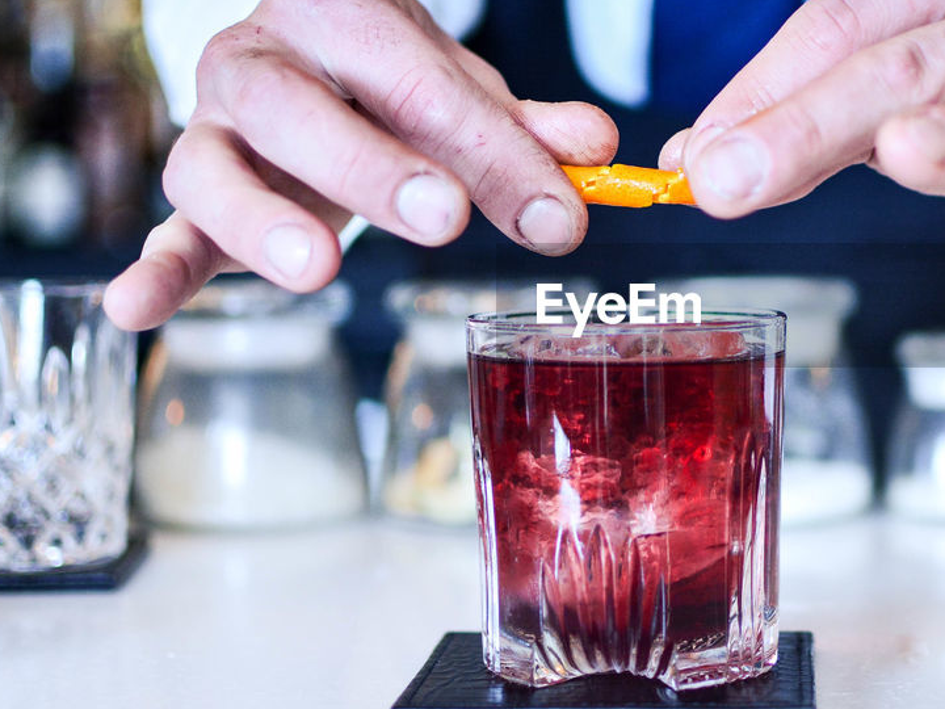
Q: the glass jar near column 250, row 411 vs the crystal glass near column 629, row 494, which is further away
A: the glass jar
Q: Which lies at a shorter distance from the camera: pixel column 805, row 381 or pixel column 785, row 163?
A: pixel column 785, row 163
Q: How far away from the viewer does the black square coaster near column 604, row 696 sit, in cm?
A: 58.9 centimetres
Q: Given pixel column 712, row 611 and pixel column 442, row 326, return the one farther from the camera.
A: pixel column 442, row 326
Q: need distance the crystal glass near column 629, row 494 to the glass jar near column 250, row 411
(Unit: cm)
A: 28.6 centimetres
